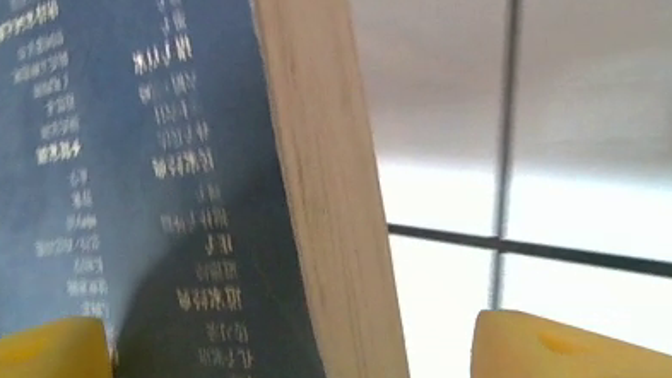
For the fingers to point straight at the dark book at (94,23), how much horizontal and vertical travel is needed?
[A] 2.6 cm left; 4.1 cm up
[B] 2.6 cm left; 4.1 cm down
[C] 2.6 cm right; 4.1 cm down
[D] 2.6 cm right; 4.1 cm up
[A]
What's the forward offset of the dark book at (94,23) from the fingertips along the tool axis?
[A] 1.8 cm
[B] 3.3 cm
[A]
